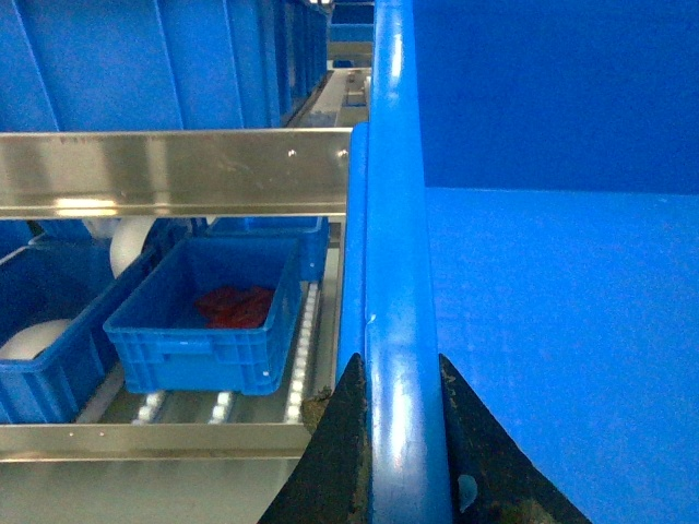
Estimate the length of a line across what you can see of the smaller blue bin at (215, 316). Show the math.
Real size ≈ 37.0 cm
Edge pixels: (110, 316), (296, 316)
Apparent size = 296 - 110 = 186 px
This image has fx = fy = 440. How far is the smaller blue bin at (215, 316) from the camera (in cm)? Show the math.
Distance = focal length × real size / apparent size = 440 × 37.0 / 186 = 87.5 cm
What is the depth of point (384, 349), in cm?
8.9
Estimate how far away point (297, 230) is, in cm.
111.5
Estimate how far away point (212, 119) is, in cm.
49.2
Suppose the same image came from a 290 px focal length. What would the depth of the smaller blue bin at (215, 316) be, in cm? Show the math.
Distance = focal length × real size / apparent size = 290 × 37.0 / 186 = 57.7 cm
